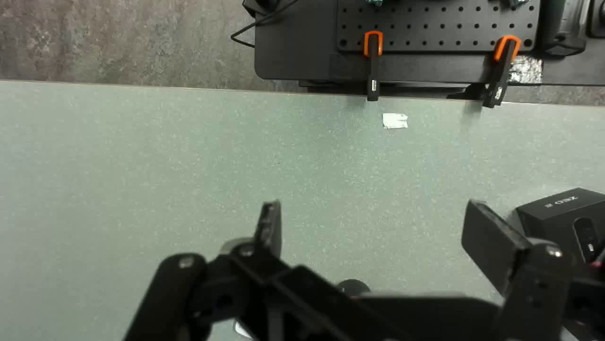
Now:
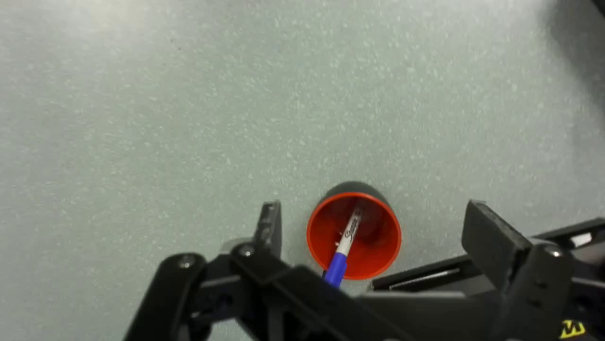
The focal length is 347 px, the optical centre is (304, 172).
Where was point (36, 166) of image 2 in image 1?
[152, 202]
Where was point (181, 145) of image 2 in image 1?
hidden
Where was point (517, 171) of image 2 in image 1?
hidden
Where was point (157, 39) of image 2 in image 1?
[271, 158]
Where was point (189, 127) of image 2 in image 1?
hidden
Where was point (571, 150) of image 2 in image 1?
hidden
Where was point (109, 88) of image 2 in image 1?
[227, 174]
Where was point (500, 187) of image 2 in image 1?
hidden
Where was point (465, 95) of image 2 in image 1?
[445, 259]
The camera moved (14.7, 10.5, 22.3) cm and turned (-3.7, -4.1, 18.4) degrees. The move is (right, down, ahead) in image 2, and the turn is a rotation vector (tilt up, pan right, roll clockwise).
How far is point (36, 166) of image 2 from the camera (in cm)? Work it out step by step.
Match in image 1: (152, 202)
Lens distortion: small
Without the rotation = (152, 202) rotated by (3.7, 4.1, -18.4) degrees = (194, 220)
Disparity in x = 194 - 36 = 158 px
Pixels from centre = 194 - 304 = -110 px
Depth = (focal length * move right - pixels from centre * move ahead) / disparity = (347 * 14.7 - (-110) * 22.3) / 158 = (5100.9 - (-2453)) / 158 = 7553.9 / 158 = 47.8 cm
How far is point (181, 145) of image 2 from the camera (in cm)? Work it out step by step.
Match in image 1: hidden, so can't triangulate
Estimated depth ~ 43.3 cm
